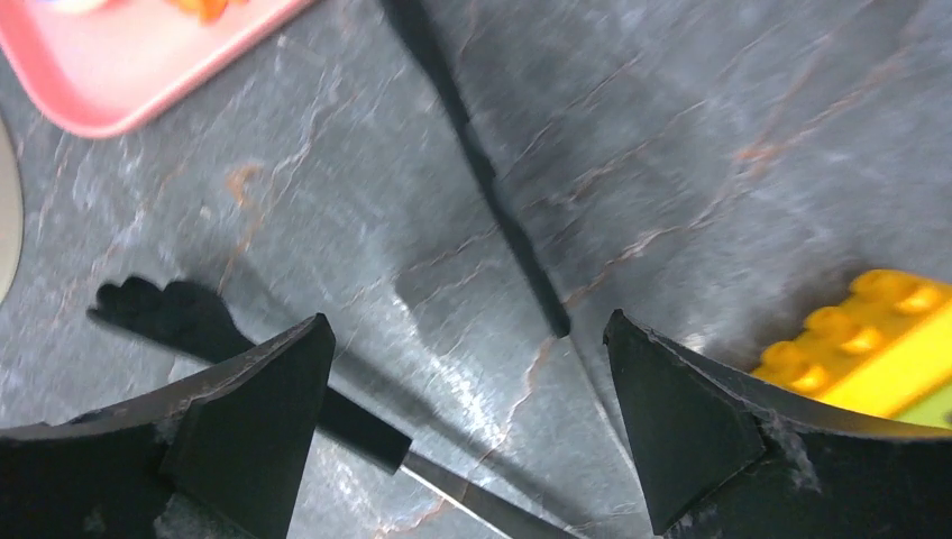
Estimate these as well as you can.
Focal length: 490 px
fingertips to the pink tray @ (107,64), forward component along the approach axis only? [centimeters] 9.9 centimeters
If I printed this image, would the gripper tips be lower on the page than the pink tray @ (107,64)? Yes
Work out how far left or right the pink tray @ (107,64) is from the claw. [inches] Left 5.6 inches
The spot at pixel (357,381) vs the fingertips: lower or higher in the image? Lower
